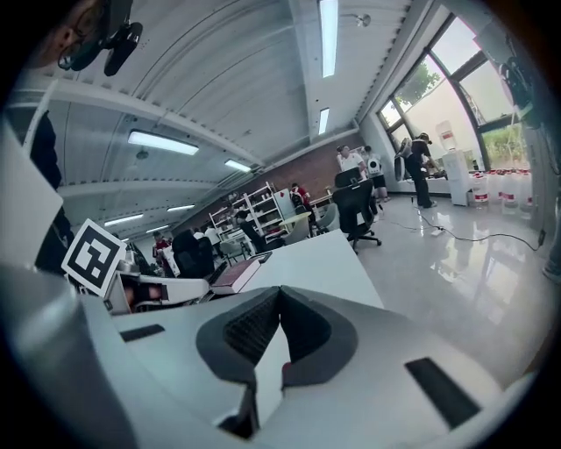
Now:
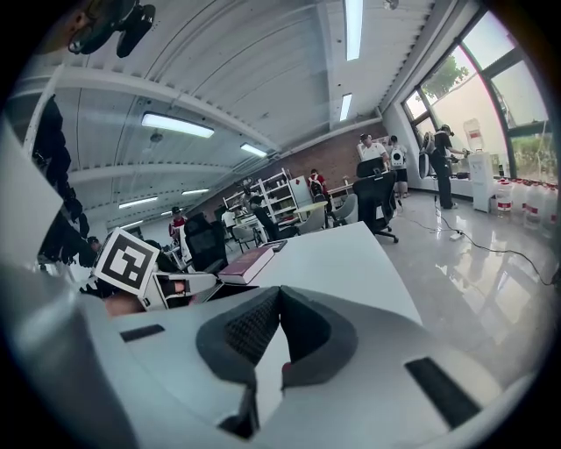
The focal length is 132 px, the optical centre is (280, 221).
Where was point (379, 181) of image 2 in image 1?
[356, 189]
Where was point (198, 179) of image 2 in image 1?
[183, 195]
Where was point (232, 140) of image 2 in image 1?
[217, 157]
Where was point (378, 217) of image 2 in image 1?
[359, 222]
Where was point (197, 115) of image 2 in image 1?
[182, 133]
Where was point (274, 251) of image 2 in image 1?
[260, 262]
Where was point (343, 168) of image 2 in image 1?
[324, 179]
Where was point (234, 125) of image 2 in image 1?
[218, 142]
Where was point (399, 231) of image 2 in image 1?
[381, 234]
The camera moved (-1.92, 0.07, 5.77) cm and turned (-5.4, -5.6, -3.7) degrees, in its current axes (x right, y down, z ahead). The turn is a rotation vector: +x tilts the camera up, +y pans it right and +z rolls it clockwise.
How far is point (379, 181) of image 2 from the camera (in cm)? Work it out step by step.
In image 1: (356, 189)
Lens distortion: too large to triangulate
Depth by eye ≈ 110.4 cm
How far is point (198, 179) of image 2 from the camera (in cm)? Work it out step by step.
In image 1: (183, 195)
Lens distortion: too large to triangulate
Depth by eye ≈ 401.4 cm
